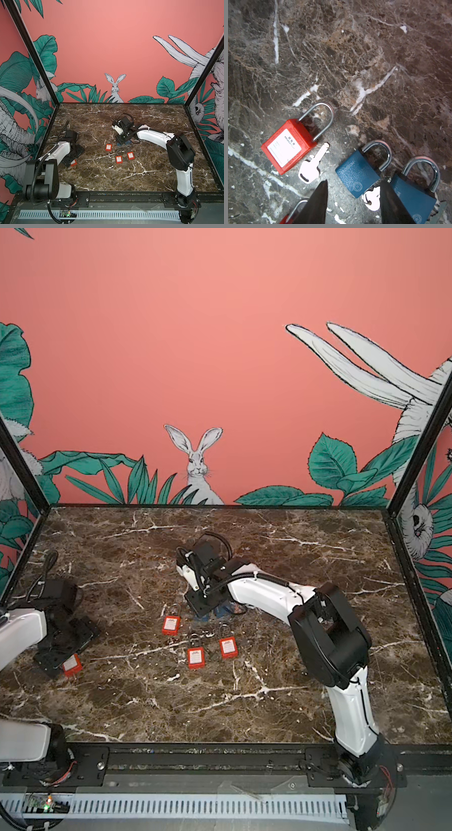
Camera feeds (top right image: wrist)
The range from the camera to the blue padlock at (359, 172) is 5.1in.
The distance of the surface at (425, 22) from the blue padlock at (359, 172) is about 6.7in.
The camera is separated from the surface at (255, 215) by 6.7in.
